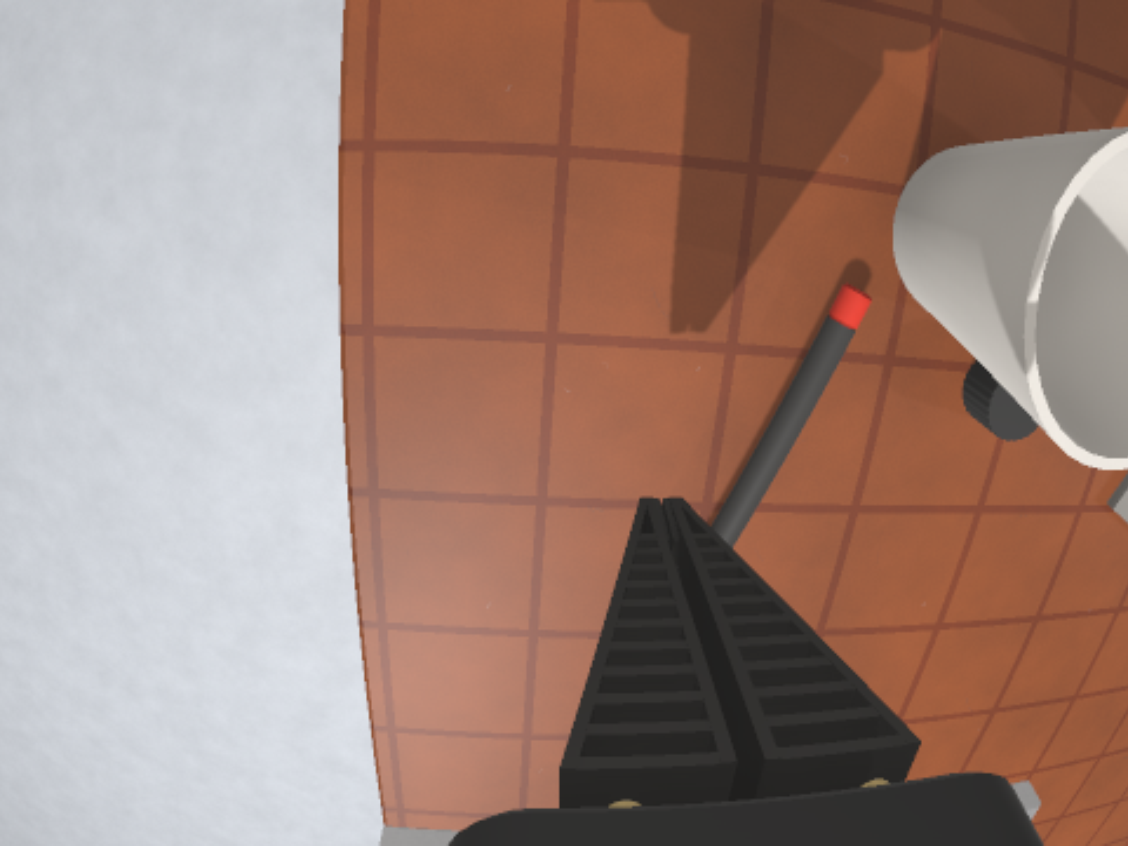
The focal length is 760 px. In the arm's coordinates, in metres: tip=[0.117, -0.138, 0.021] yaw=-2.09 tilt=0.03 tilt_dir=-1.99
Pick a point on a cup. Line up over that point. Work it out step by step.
Cup: pixel (1108, 283)
Going straight down, the gripper lands at: (634, 443)
Offset right in the picture: about 0.134 m
Offset up in the picture: about 0.065 m
Picture right, in the arm's axes = (cos(yaw), sin(yaw)) = (cos(-2.09), sin(-2.09)) = (-0.496, -0.868)
Picture up, in the arm's axes = (-sin(yaw), cos(yaw)) = (0.868, -0.496)
Move = offset right * picture right + offset up * picture up = 0.134 * (-0.496, -0.868) + 0.065 * (0.868, -0.496) = (-0.010, -0.149) m
New position = tip + move = (0.117, -0.138) + (-0.010, -0.149) = (0.107, -0.287) m
Length of the move = sqrt((-0.010)^2 + (-0.149)^2) = 0.149 m
Already lined up (within 0.02 m)? 0.149 >= 0.02, so no
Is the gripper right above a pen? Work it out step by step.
Pen: pixel (793, 412)
Going straight down, the gripper lands at: (634, 443)
Offset right in the picture: about 0.048 m
Offset up in the picture: about 0.013 m
Picture right, in the arm's axes = (cos(yaw), sin(yaw)) = (cos(-2.09), sin(-2.09)) = (-0.496, -0.868)
Picture up, in the arm's axes = (-sin(yaw), cos(yaw)) = (0.868, -0.496)
Move = offset right * picture right + offset up * picture up = 0.048 * (-0.496, -0.868) + 0.013 * (0.868, -0.496) = (-0.013, -0.048) m
New position = tip + move = (0.117, -0.138) + (-0.013, -0.048) = (0.104, -0.186) m
Length of the move = sqrt((-0.013)^2 + (-0.048)^2) = 0.050 m
Lined up (within 0.02 m)? 0.050 >= 0.02, so no
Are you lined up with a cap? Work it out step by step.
Cap: pixel (995, 405)
Going straight down, the gripper lands at: (634, 443)
Offset right in the picture: about 0.114 m
Offset up in the picture: about 0.019 m
Picture right, in the arm's axes = (cos(yaw), sin(yaw)) = (cos(-2.09), sin(-2.09)) = (-0.496, -0.868)
Picture up, in the arm's axes = (-sin(yaw), cos(yaw)) = (0.868, -0.496)
Move = offset right * picture right + offset up * picture up = 0.114 * (-0.496, -0.868) + 0.019 * (0.868, -0.496) = (-0.040, -0.108) m
New position = tip + move = (0.117, -0.138) + (-0.040, -0.108) = (0.077, -0.246) m
Length of the move = sqrt((-0.040)^2 + (-0.108)^2) = 0.115 m
Lined up (within 0.02 m)? 0.115 >= 0.02, so no
